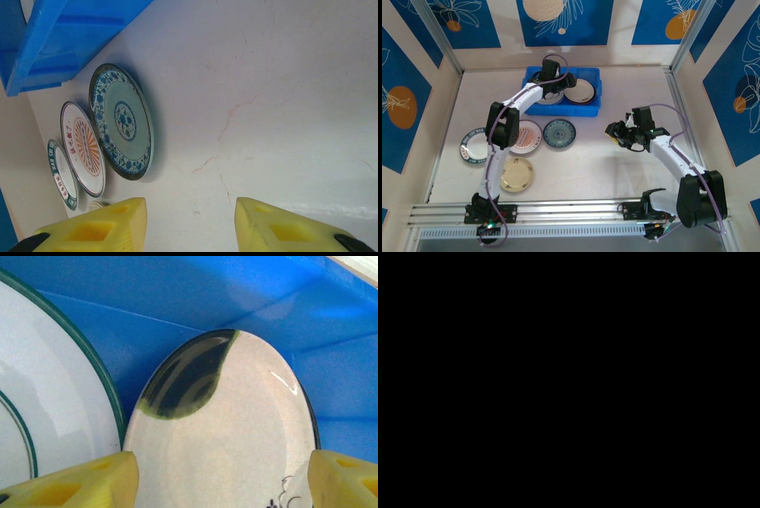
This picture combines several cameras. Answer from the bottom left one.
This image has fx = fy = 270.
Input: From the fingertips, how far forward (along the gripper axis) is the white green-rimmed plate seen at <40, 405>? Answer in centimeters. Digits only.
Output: 1.7
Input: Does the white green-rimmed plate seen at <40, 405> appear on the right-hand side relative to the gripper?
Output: no
